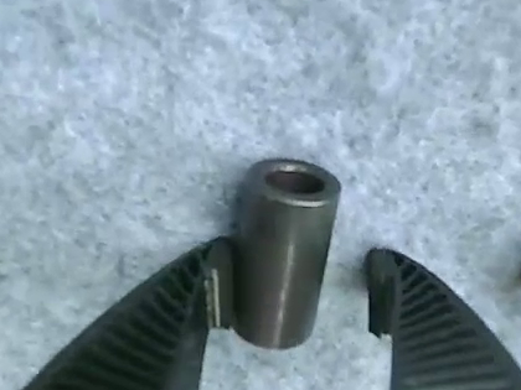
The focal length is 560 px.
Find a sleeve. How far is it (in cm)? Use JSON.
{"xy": [287, 221], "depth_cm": 11.1}
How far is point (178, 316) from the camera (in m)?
0.100
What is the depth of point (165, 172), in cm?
13.5
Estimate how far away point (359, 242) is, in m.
0.140
